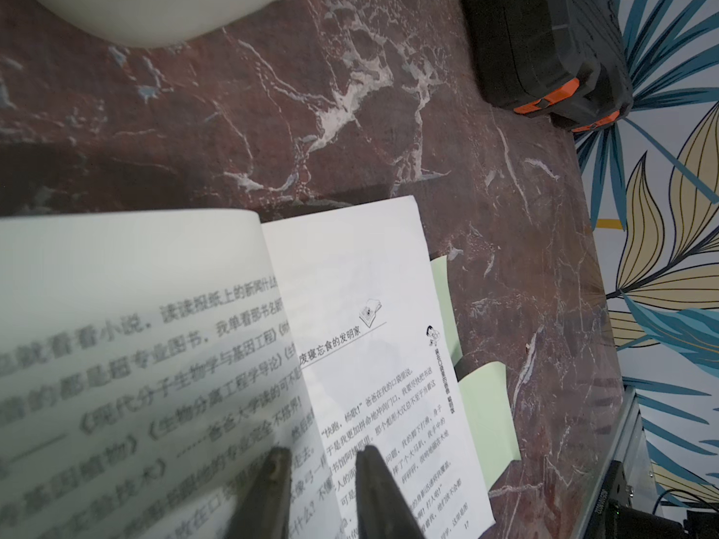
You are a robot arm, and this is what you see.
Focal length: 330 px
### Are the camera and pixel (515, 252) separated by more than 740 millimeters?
No.

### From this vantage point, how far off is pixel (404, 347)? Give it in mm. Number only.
193

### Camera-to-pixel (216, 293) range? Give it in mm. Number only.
88

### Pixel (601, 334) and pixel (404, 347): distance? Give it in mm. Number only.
516

